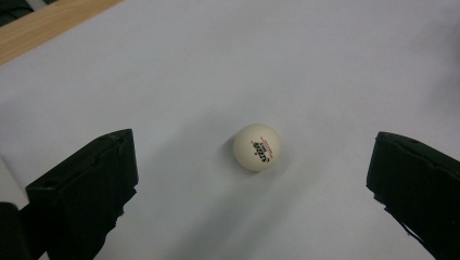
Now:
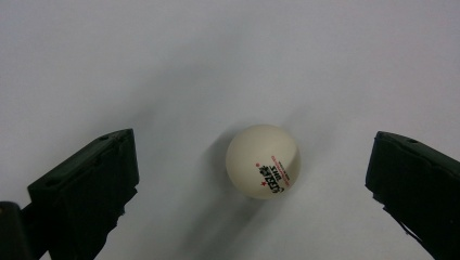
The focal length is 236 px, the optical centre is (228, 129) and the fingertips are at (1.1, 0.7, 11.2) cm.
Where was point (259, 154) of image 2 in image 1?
[253, 136]
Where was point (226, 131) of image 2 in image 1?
[234, 134]
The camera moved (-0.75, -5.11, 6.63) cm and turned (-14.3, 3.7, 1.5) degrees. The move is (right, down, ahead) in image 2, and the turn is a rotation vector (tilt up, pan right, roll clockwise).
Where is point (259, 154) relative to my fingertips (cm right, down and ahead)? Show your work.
Same point in image 1: (253, 136)
Lens distortion: small
Without the rotation = (253, 136) rotated by (14.3, -3.7, -1.5) degrees = (237, 76)
Parallax in y = 76 - 154 = -78 px
Pixels from centre = 76 - 129 = -53 px
Depth = (focal length * move down - pixels from centre * move ahead) / parallax = (236 * (-5.11) - (-53) * 6.63) / (-78) = (-1205.96 - (-351.39)) / (-78) = -854.57 / (-78) = 11.0 cm
Right of the camera = (x - centre x) * depth / focal length = (259 - 228) * 11.0 / 236 = 1.4 cm
Down from the camera = (y - centre y) * depth / focal length = (154 - 129) * 11.0 / 236 = 1.2 cm
Offset = (right, down, depth) - fingertips = (1.4, 1.2, 11.0) - (1.1, 0.7, 11.2) = (0.3, 0.5, -0.2) cm
Would the fingertips close on that exact spot? yes
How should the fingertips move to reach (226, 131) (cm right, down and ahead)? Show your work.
Same point in image 1: (234, 134)
Lens distortion: small
Without the rotation = (234, 134) rotated by (14.3, -3.7, -1.5) degrees = (218, 74)
Parallax in y = 74 - 131 = -57 px
Pixels from centre = 74 - 129 = -55 px
Depth = (focal length * move down - pixels from centre * move ahead) / parallax = (236 * (-5.11) - (-55) * 6.63) / (-57) = (-1205.96 - (-364.65)) / (-57) = -841.31 / (-57) = 14.8 cm
Right of the camera = (x - centre x) * depth / focal length = (226 - 228) * 14.8 / 236 = -0.1 cm
Down from the camera = (y - centre y) * depth / focal length = (131 - 129) * 14.8 / 236 = 0.1 cm
Offset = (right, down, depth) - fingertips = (-0.1, 0.1, 14.8) - (1.1, 0.7, 11.2) = (-1.2, -0.6, 3.6) cm
Would the fingertips close on that exact spot? no
